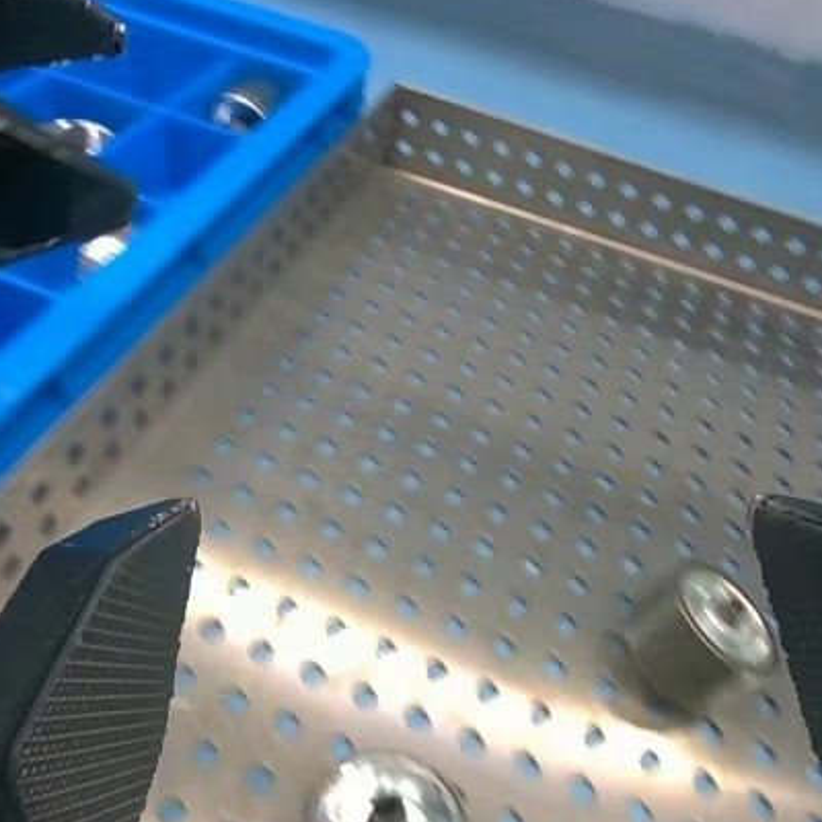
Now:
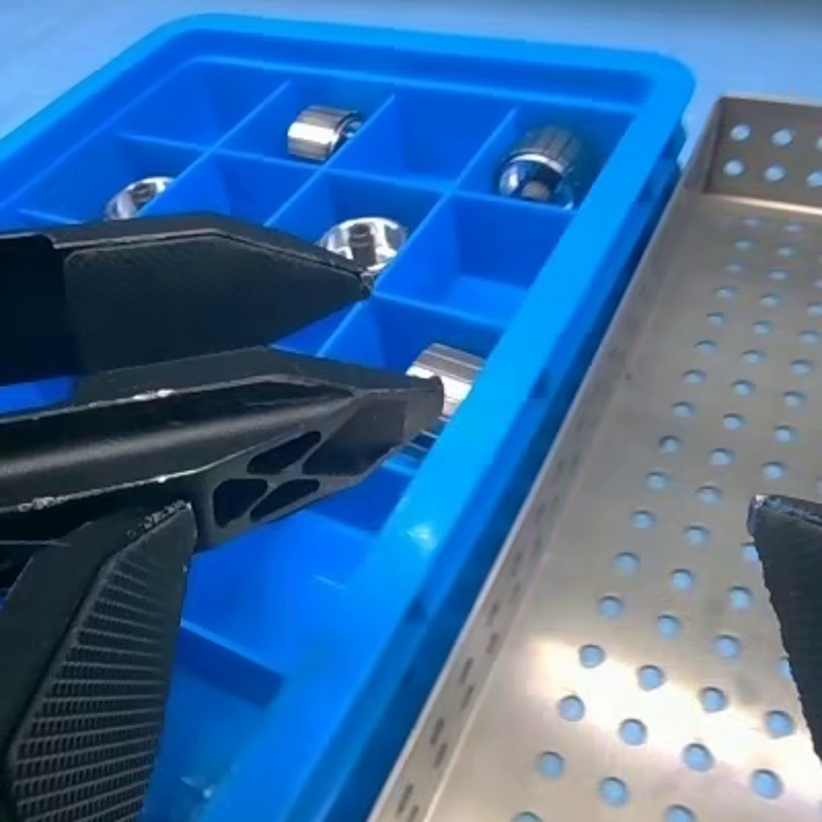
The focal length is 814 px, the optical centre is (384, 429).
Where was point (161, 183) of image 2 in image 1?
out of view
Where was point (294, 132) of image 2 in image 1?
hidden
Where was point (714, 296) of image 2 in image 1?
[368, 241]
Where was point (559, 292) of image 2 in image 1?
[217, 193]
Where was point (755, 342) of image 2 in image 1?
[390, 278]
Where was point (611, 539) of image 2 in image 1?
[236, 398]
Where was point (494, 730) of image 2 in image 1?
hidden
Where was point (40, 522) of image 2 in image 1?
out of view
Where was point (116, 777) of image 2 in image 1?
on the gripper
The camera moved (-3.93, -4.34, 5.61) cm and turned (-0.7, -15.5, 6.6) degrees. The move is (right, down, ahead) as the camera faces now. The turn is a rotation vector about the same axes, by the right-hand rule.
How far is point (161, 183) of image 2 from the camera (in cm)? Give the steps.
Same point in image 1: out of view, so can't triangulate
Estimated depth: about 32.7 cm
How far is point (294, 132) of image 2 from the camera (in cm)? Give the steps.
Same point in image 1: hidden, so can't triangulate
Estimated depth: about 33.0 cm
